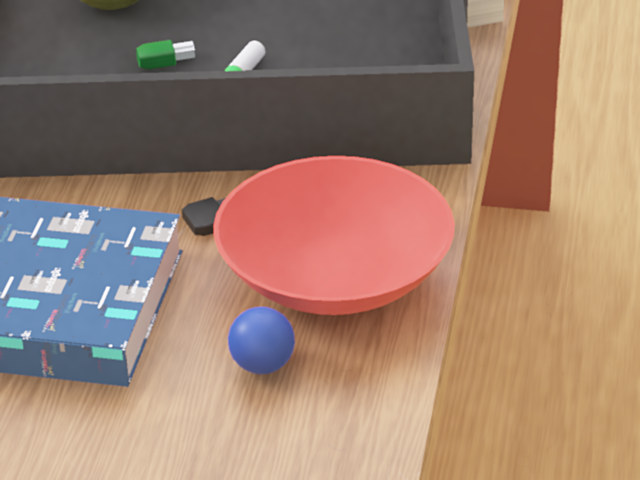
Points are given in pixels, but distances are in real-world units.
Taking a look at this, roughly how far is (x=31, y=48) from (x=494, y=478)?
76.1cm

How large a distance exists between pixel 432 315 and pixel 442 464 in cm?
82.0

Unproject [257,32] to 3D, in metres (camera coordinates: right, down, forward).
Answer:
(-0.047, -0.157, 1.466)

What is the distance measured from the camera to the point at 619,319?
217.6 centimetres

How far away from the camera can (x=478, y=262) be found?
226.4 cm

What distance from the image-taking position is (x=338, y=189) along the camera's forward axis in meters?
1.269

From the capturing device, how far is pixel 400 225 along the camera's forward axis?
1.250 m

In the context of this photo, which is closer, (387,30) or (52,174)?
(52,174)

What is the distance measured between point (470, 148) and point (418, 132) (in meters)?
0.038

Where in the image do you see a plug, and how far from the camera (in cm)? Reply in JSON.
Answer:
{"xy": [163, 54], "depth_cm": 142.0}

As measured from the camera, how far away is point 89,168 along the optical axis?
4.341 feet

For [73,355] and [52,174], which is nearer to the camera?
[73,355]

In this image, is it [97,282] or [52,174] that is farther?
[52,174]

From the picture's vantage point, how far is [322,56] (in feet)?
4.714

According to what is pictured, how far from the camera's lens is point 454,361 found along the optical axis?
2125mm

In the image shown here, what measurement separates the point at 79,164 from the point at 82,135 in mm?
24

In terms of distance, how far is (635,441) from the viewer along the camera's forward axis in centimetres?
201.8

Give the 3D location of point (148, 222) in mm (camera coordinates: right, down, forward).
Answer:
(-109, -11, 1232)
